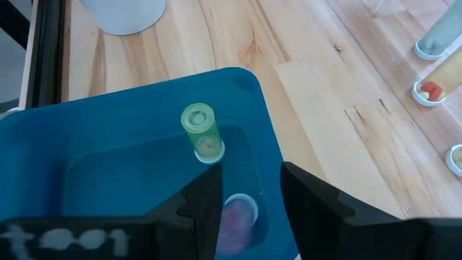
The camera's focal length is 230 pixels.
What's the depth of the pink bottle in this frame in mm? Answer: Roughly 182 mm.
Looking at the image, how far left or right of the fingertips is the pink bottle in mm? Answer: Left: 5 mm.
